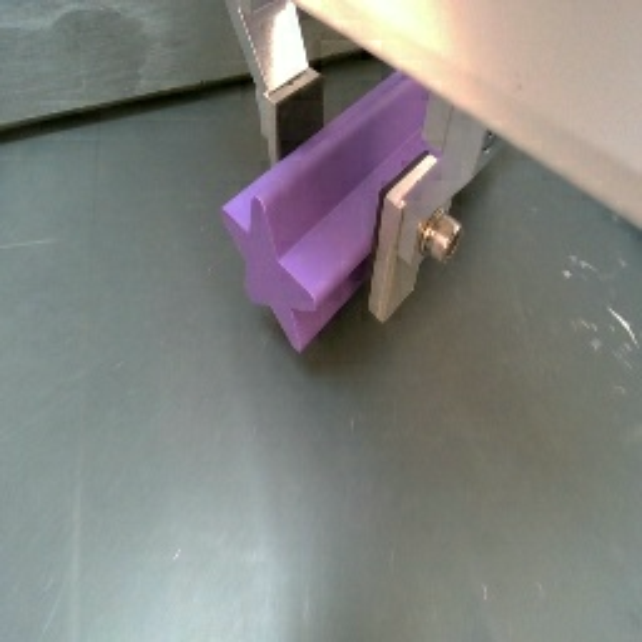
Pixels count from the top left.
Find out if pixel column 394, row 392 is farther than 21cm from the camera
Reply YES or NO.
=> NO.
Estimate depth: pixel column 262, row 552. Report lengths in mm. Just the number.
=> 120
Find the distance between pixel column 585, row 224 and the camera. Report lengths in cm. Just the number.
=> 18.2
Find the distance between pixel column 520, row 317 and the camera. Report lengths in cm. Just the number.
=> 15.9
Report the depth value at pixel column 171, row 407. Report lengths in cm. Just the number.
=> 14.2
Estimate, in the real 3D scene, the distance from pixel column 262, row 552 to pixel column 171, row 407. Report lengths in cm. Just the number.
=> 5.2
